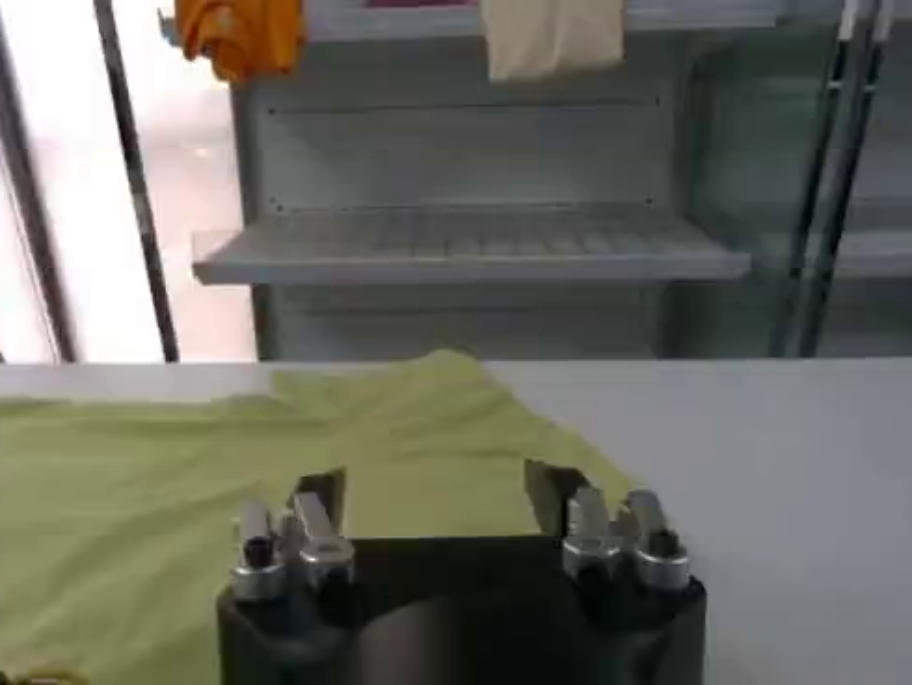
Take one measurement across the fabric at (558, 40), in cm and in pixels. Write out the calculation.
Actual size ~ 18.9 cm
Edge pixels: (488, 40), (622, 40)
Size in the image = 622 - 488 = 134 px
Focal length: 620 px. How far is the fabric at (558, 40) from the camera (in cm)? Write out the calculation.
Distance from the camera = focal length * actual size / size in the image = 620 * 18.9 / 134 = 87.4 cm
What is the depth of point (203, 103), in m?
1.489
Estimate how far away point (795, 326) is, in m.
0.917
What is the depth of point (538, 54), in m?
0.875
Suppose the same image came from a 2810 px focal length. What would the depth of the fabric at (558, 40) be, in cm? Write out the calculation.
Distance from the camera = focal length * actual size / size in the image = 2810 * 18.9 / 134 = 396.3 cm
